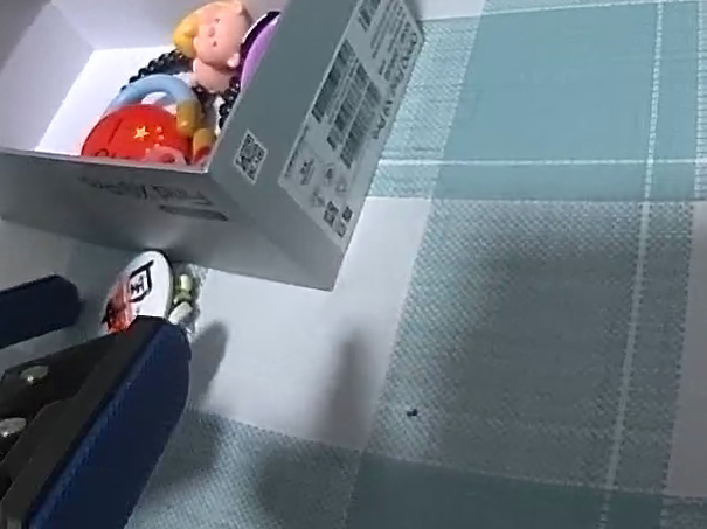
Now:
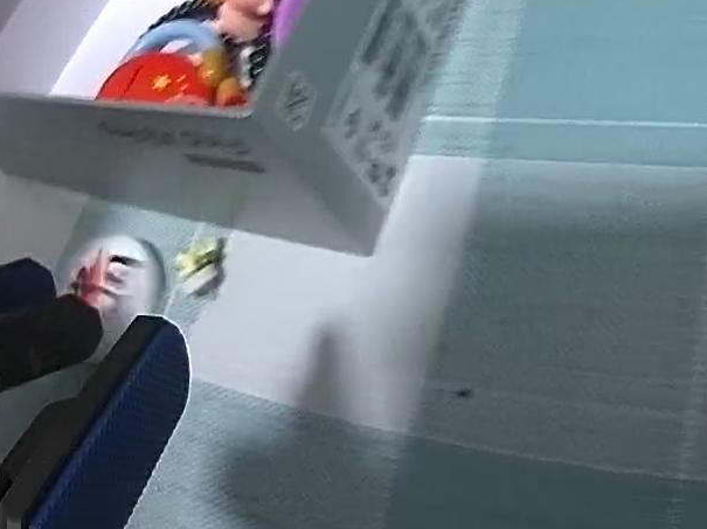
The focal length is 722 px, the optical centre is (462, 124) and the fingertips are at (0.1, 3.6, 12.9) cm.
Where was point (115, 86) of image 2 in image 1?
[98, 138]
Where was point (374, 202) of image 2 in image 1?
[331, 242]
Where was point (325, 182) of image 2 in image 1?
[281, 228]
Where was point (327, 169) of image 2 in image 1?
[284, 216]
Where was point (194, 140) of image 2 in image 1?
[165, 193]
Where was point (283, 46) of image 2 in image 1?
[241, 103]
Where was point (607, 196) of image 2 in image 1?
[543, 231]
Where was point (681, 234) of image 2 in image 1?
[612, 265]
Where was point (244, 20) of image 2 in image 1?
[215, 73]
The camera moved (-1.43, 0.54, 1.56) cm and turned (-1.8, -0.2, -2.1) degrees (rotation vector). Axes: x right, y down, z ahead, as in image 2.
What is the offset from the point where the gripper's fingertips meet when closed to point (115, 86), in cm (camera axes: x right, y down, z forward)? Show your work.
In image 1: (98, 138)
Lens distortion: too large to triangulate
Estimated depth ≈ 22.3 cm
Right of the camera ≈ -11.7 cm
Down from the camera ≈ -1.3 cm
From the fingertips = (right, down, depth) − fingertips = (-11.7, -1.3, 22.3) − (0.1, 3.6, 12.9) = (-11.8, -4.9, 9.4) cm
Between the fingers? no
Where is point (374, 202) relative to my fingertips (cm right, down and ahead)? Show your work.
In image 1: (331, 242)
Lens distortion: small
Corrected for the turn = (331, 242) rotated by (1.8, 0.2, 2.1) degrees = (330, 214)
Shift in x = 330 − 374 = -44 px
Pixels from centre = 330 − 462 = -132 px
Depth = (focal length × move right − pixels from centre × move ahead) ÷ shift = (722 × (-1.43) − (-132) × 1.56) ÷ (-44) = (-1032.46 − (-205.92)) ÷ (-44) = -826.54 ÷ (-44) = 18.8 cm
Right of the camera = (x − centre x) × depth ÷ focal length = (374 − 462) × 18.8 ÷ 722 = -2.3 cm
Down from the camera = (y − centre y) × depth ÷ focal length = (202 − 124) × 18.8 ÷ 722 = 2.0 cm
From the fingertips = (right, down, depth) − fingertips = (-2.3, 2.0, 18.8) − (0.1, 3.6, 12.9) = (-2.4, -1.6, 5.9) cm
Between the fingers? no
